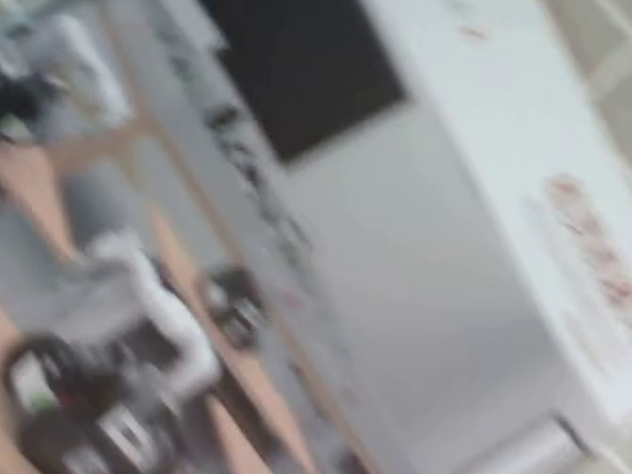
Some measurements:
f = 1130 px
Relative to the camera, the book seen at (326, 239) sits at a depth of 35.5 cm.
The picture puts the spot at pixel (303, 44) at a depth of 36.1 cm.
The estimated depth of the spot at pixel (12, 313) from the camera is 32.6 cm.
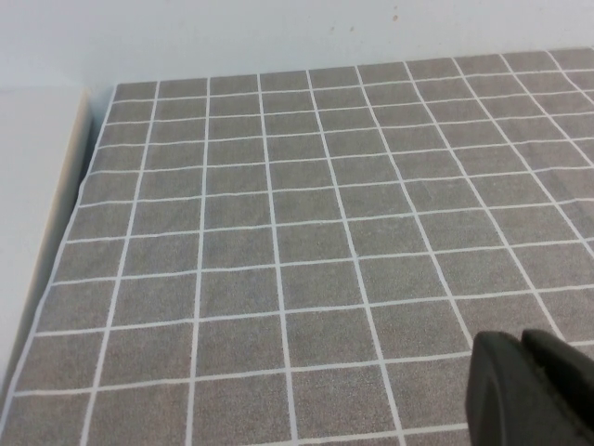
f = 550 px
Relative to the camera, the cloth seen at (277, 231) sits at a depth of 38.9 cm.
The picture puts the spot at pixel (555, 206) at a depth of 39.6 cm.
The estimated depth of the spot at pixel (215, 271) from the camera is 36.1 cm.
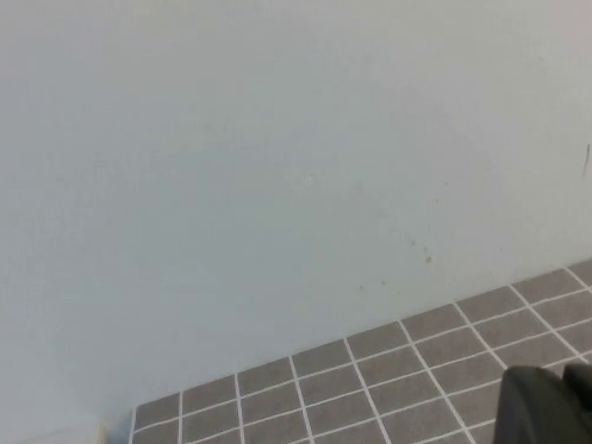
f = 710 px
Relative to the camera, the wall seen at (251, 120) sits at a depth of 55.3 cm.
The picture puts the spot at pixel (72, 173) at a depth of 54.6 cm.
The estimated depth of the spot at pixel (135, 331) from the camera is 60.6 cm.
